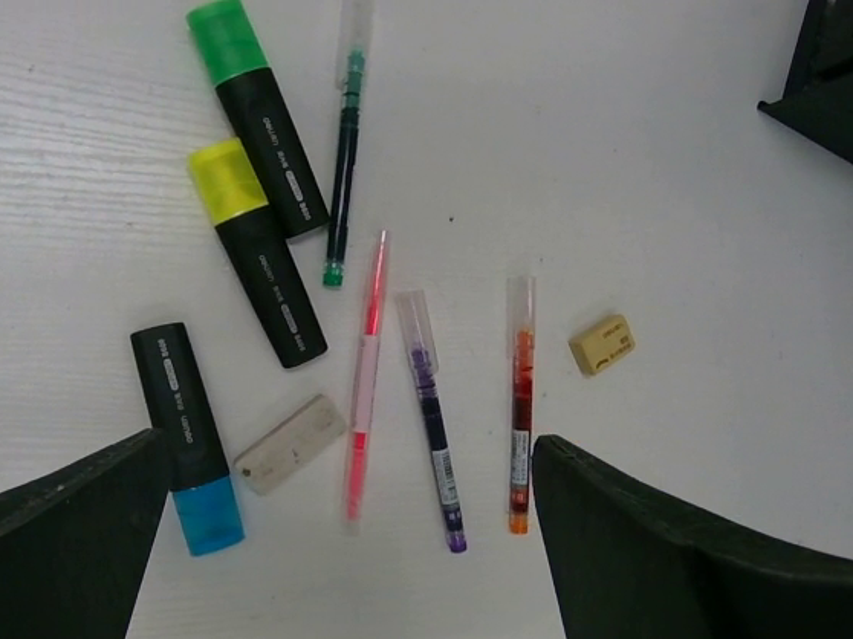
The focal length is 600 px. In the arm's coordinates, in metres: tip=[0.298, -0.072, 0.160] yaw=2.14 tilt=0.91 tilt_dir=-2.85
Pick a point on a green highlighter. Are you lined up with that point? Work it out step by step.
Green highlighter: at (239, 68)
Where the gripper would land, going straight down: (257, 406)
Gap right in the picture ≈ -0.013 m
Gap up in the picture ≈ 0.149 m
Picture right, in the arm's axes = (cos(yaw), sin(yaw)) = (cos(2.14), sin(2.14)) = (-0.539, 0.842)
Picture up, in the arm's axes = (-sin(yaw), cos(yaw)) = (-0.842, -0.539)
Move = gap right × picture right + gap up × picture up = -0.013 × (-0.539, 0.842) + 0.149 × (-0.842, -0.539) = (-0.118, -0.091) m
Goal = tip + move = (0.298, -0.072) + (-0.118, -0.091) = (0.180, -0.163) m
Length of the move = √((-0.118)² + (-0.091)²) = 0.149 m
Lined up (within 0.02 m)? 0.149 ≥ 0.02, so no
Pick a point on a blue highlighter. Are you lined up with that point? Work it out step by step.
Blue highlighter: at (173, 389)
Where the gripper would land, going straight down: (257, 406)
Gap right in the picture ≈ -0.040 m
Gap up in the picture ≈ 0.009 m
Picture right, in the arm's axes = (cos(yaw), sin(yaw)) = (cos(2.14), sin(2.14)) = (-0.539, 0.842)
Picture up, in the arm's axes = (-sin(yaw), cos(yaw)) = (-0.842, -0.539)
Move = gap right × picture right + gap up × picture up = -0.040 × (-0.539, 0.842) + 0.009 × (-0.842, -0.539) = (0.014, -0.039) m
Goal = tip + move = (0.298, -0.072) + (0.014, -0.039) = (0.312, -0.111) m
Length of the move = √(0.014² + (-0.039)²) = 0.041 m
Lined up (within 0.02 m)? 0.041 ≥ 0.02, so no
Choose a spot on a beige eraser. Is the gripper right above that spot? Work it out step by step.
Beige eraser: at (601, 344)
Where the gripper would land, going straight down: (257, 406)
Gap right in the picture ≈ 0.186 m
Gap up in the picture ≈ 0.032 m
Picture right, in the arm's axes = (cos(yaw), sin(yaw)) = (cos(2.14), sin(2.14)) = (-0.539, 0.842)
Picture up, in the arm's axes = (-sin(yaw), cos(yaw)) = (-0.842, -0.539)
Move = gap right × picture right + gap up × picture up = 0.186 × (-0.539, 0.842) + 0.032 × (-0.842, -0.539) = (-0.127, 0.139) m
Goal = tip + move = (0.298, -0.072) + (-0.127, 0.139) = (0.171, 0.067) m
Length of the move = √((-0.127)² + 0.139²) = 0.188 m
Lined up (within 0.02 m)? 0.188 ≥ 0.02, so no
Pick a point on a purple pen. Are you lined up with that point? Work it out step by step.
Purple pen: at (415, 320)
Where the gripper would land, going straight down: (257, 406)
Gap right in the picture ≈ 0.077 m
Gap up in the picture ≈ 0.043 m
Picture right, in the arm's axes = (cos(yaw), sin(yaw)) = (cos(2.14), sin(2.14)) = (-0.539, 0.842)
Picture up, in the arm's axes = (-sin(yaw), cos(yaw)) = (-0.842, -0.539)
Move = gap right × picture right + gap up × picture up = 0.077 × (-0.539, 0.842) + 0.043 × (-0.842, -0.539) = (-0.078, 0.042) m
Goal = tip + move = (0.298, -0.072) + (-0.078, 0.042) = (0.220, -0.030) m
Length of the move = √((-0.078)² + 0.042²) = 0.089 m
Lined up (within 0.02 m)? 0.089 ≥ 0.02, so no
